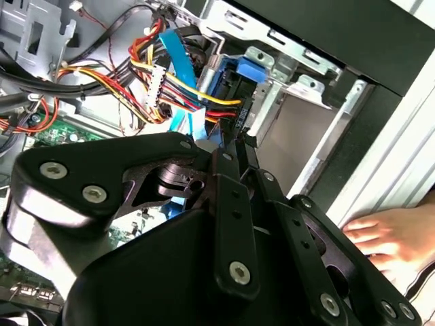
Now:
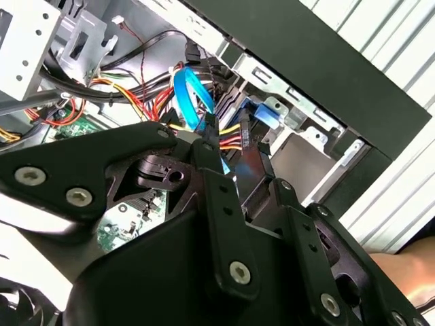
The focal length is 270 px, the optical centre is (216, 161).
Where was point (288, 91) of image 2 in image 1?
[270, 34]
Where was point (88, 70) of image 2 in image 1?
[50, 64]
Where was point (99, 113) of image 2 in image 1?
[76, 112]
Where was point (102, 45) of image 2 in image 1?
[61, 33]
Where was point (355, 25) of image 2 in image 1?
out of view
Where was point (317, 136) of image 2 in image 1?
[312, 85]
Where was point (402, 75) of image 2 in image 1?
hidden
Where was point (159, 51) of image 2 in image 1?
[126, 34]
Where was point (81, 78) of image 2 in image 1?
[45, 74]
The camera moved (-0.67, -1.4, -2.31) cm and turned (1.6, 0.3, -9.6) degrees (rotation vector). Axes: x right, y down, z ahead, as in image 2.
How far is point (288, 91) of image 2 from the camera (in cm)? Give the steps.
In image 1: (270, 34)
Lens distortion: small
Without the rotation = (270, 34) rotated by (-1.6, -0.3, 9.6) degrees = (287, 54)
Parallax in y = 54 - 91 = -37 px
Pixels from centre = 54 - 161 = -107 px
Depth = (focal length * move down - pixels from centre * move ahead) / parallax = (270 * (-1.4) - (-107) * (-2.31)) / (-37) = (-378 - 247.17) / (-37) = -625.17 / (-37) = 16.9 cm
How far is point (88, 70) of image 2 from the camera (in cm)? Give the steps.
In image 1: (50, 64)
Lens distortion: small
Without the rotation = (50, 64) rotated by (-1.6, -0.3, 9.6) degrees = (68, 46)
Parallax in y = 46 - 70 = -24 px
Pixels from centre = 46 - 161 = -115 px
Depth = (focal length * move down - pixels from centre * move ahead) / parallax = (270 * (-1.4) - (-115) * (-2.31)) / (-24) = (-378 - 265.65) / (-24) = -643.65 / (-24) = 26.8 cm
